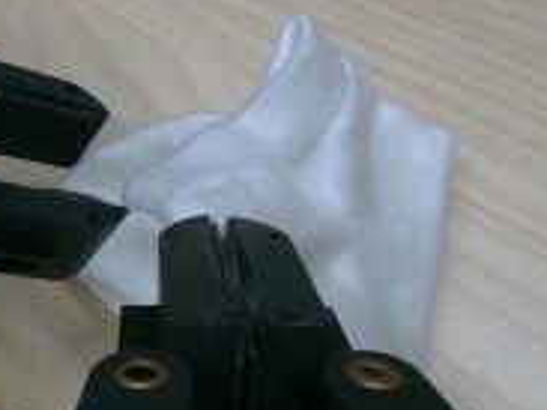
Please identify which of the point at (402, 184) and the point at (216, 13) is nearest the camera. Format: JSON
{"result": "point at (402, 184)"}
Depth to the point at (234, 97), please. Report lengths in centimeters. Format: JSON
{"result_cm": 20.3}
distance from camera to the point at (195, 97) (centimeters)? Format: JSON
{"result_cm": 20.3}
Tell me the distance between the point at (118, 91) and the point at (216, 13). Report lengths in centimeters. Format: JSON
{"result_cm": 4.4}
